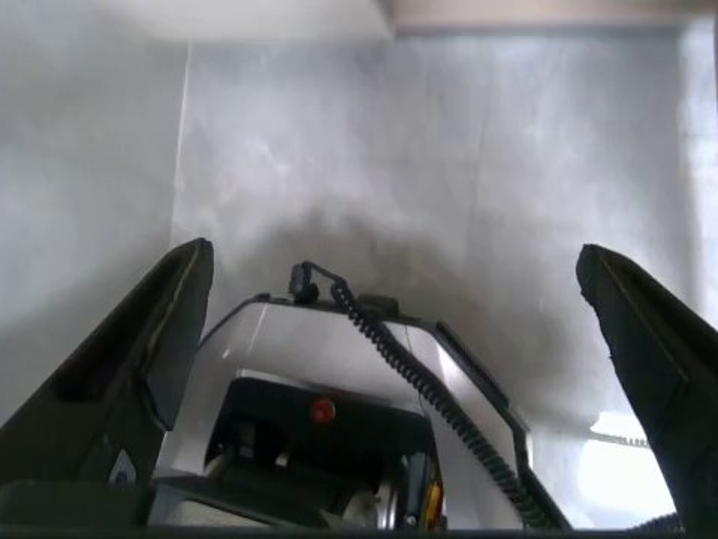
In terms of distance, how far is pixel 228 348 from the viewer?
2.009 feet

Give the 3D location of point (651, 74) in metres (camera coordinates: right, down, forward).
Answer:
(0.405, -0.270, 0.671)

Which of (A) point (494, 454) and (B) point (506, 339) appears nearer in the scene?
(A) point (494, 454)

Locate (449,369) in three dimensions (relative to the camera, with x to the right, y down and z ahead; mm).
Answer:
(99, 108, 536)

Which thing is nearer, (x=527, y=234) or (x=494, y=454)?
(x=494, y=454)

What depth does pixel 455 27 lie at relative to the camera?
663 mm

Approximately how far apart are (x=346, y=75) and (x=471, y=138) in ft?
0.784

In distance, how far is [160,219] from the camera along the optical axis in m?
0.904

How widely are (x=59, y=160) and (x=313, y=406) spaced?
1.667 ft

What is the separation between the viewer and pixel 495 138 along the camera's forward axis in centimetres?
74.4

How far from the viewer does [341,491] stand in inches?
21.10

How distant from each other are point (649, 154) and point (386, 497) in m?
0.570

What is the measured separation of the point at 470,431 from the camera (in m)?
0.516

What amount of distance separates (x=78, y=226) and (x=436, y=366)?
577 mm

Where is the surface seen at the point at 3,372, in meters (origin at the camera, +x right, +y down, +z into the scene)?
(-0.484, 0.140, 0.671)

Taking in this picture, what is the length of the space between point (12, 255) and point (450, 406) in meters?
0.604

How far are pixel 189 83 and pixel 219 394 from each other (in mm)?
606

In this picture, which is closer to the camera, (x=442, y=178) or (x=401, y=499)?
(x=401, y=499)

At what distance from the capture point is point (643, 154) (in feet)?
2.218

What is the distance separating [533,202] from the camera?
0.727 meters

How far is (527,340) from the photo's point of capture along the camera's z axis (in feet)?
2.404
